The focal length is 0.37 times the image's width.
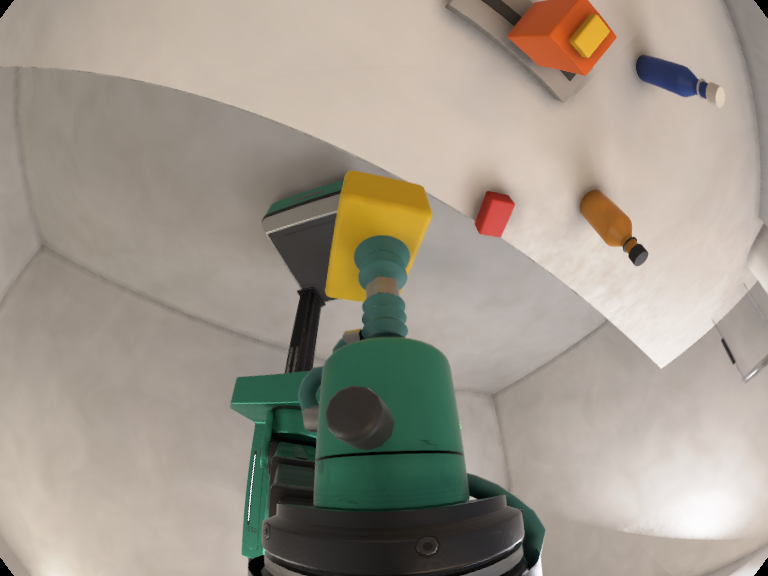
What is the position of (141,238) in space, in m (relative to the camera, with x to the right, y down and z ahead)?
(-1.564, -0.319, 1.332)

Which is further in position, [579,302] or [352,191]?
[579,302]

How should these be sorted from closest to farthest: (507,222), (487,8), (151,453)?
(487,8), (507,222), (151,453)

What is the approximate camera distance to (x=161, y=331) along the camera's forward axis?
166.4 cm

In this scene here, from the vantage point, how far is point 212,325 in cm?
195.6

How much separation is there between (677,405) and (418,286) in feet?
7.742

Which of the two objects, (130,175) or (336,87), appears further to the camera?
(130,175)

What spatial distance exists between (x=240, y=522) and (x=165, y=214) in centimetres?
192.1

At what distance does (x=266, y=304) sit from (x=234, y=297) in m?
0.236

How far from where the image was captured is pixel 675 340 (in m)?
0.811

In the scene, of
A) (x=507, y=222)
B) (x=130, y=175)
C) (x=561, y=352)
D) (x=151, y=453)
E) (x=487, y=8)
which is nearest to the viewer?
(x=487, y=8)

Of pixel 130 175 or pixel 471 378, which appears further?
pixel 471 378

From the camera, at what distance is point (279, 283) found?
1.669 meters

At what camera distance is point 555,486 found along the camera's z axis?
188.9cm

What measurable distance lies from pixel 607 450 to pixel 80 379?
4.147 metres

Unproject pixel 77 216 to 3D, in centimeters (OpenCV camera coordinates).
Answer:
(-219.1, -51.1, 110.8)

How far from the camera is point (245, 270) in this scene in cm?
158.0

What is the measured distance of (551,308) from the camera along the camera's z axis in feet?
6.368

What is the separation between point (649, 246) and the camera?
0.426 m

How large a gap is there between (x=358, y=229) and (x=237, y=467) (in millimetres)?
2009

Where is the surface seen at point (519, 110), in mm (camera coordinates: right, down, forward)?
(169, -221, 276)

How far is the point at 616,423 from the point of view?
1668 millimetres

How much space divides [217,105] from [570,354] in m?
3.350
